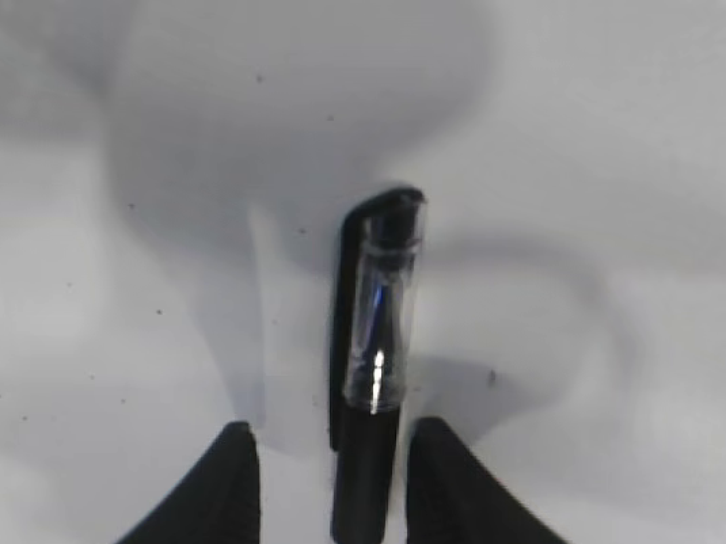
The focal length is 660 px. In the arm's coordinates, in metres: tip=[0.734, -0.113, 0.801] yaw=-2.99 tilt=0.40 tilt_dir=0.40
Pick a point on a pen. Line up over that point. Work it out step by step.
Pen: at (375, 353)
Spot straight below the gripper: (330, 438)
Offset right in the image ~ 0.009 m
Offset up in the image ~ 0.024 m
Image right, in the arm's axes = (cos(yaw), sin(yaw)) = (cos(-2.99), sin(-2.99)) = (-0.989, -0.151)
Image up, in the arm's axes = (-sin(yaw), cos(yaw)) = (0.151, -0.989)
Move = offset right * image right + offset up * image up = 0.009 * (-0.989, -0.151) + 0.024 * (0.151, -0.989) = (-0.005, -0.025) m
Goal = tip + move = (0.734, -0.113) + (-0.005, -0.025) = (0.729, -0.138) m
Length of the move = sqrt((-0.005)**2 + (-0.025)**2) = 0.025 m
Lined up already (within 0.02 m)? 0.025 >= 0.02, so no
